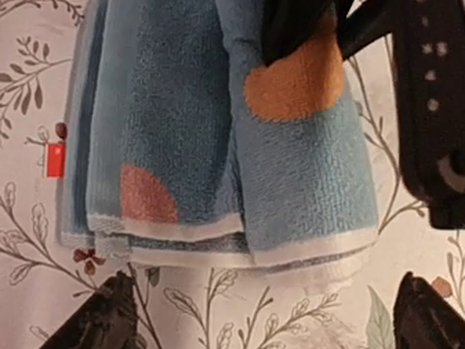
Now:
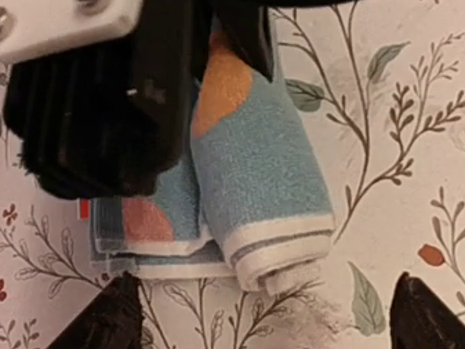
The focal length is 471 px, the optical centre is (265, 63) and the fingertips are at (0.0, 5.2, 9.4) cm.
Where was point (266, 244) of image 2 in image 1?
[330, 260]
